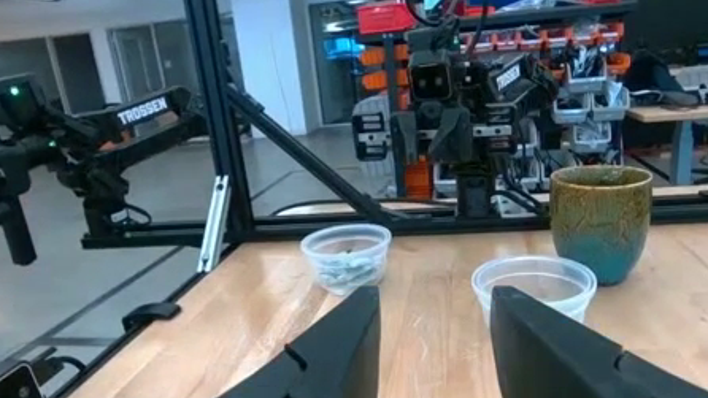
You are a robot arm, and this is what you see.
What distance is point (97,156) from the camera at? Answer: 79.8 centimetres
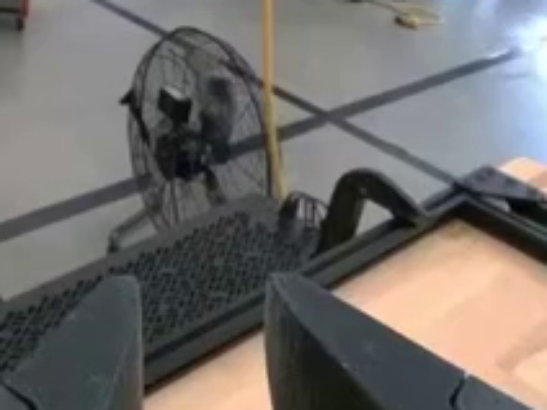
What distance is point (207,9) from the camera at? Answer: 386.4 centimetres
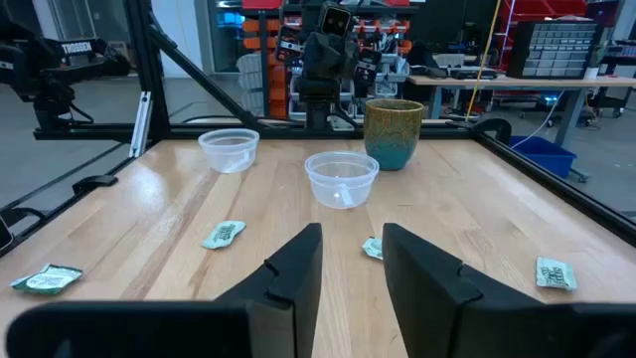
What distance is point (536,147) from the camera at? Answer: 261.5 centimetres
